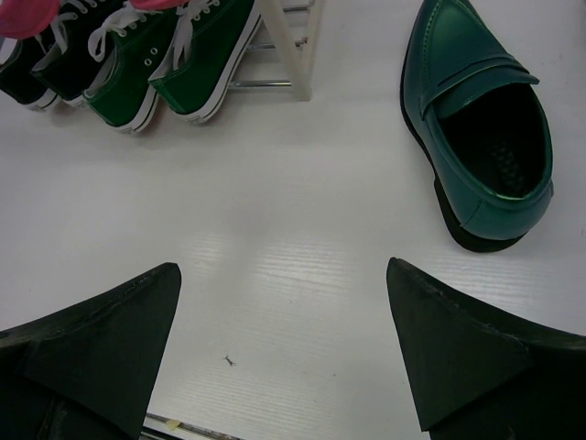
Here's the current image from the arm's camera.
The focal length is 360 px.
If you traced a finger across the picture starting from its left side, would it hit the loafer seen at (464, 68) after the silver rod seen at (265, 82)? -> yes
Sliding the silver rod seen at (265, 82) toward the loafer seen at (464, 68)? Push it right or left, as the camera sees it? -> right
